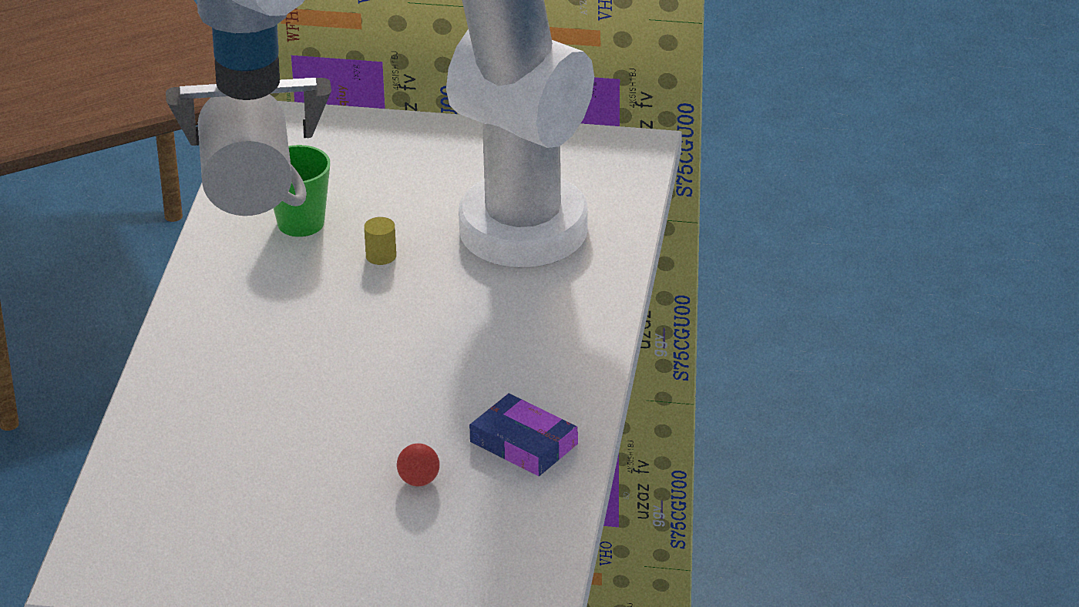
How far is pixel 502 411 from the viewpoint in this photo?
9.792 feet

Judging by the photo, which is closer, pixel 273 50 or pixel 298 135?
pixel 273 50

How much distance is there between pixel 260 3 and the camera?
2.615 metres

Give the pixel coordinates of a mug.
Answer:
(247,155)

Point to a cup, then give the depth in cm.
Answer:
[317, 192], 322.5 cm

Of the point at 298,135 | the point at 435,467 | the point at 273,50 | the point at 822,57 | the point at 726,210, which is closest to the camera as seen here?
the point at 273,50

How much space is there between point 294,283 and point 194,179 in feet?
5.548

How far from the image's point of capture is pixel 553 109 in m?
3.107

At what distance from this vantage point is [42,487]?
4.262 m

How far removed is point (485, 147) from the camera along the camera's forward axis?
3.179 m

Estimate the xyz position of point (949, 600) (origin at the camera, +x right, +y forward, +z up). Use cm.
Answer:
(54.3, 405.5, -39.3)

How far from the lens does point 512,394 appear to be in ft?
9.986

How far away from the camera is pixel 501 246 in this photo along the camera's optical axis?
3193mm

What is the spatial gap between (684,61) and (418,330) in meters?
0.542

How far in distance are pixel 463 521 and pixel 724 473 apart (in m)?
1.412

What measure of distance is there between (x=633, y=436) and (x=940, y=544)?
1.826 feet

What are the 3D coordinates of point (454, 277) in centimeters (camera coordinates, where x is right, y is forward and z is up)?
(-8.9, 319.8, 2.7)

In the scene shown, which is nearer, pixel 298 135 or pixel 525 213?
pixel 525 213

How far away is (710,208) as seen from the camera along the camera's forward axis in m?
4.769
